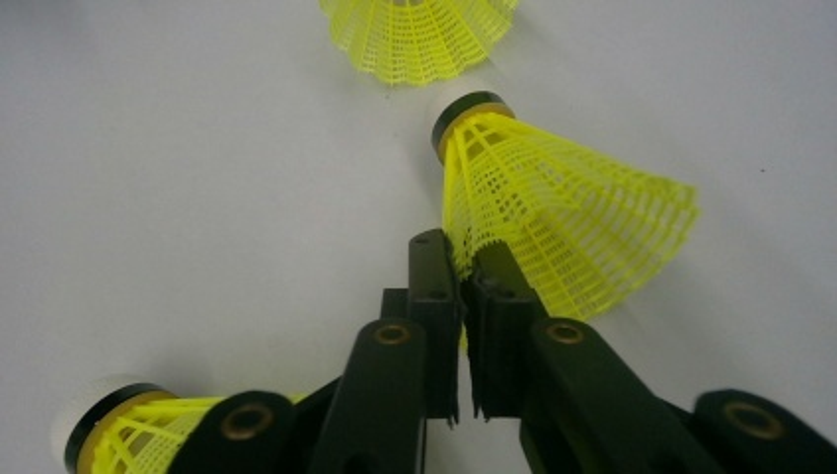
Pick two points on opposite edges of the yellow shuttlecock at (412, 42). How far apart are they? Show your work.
Real span ≈ 5.9 cm
Endpoints: (334, 42), (494, 42)
Apparent span = 494 - 334 = 160 px
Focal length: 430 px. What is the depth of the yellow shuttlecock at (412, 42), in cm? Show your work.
Depth = focal length × real span / apparent span = 430 × 5.9 / 160 = 15.9 cm
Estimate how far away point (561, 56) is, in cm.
16.1
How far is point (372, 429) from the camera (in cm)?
5.0
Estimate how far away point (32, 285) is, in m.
0.15
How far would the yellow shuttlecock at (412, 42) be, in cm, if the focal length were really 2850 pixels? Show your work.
Depth = focal length × real span / apparent span = 2850 × 5.9 / 160 = 105.1 cm
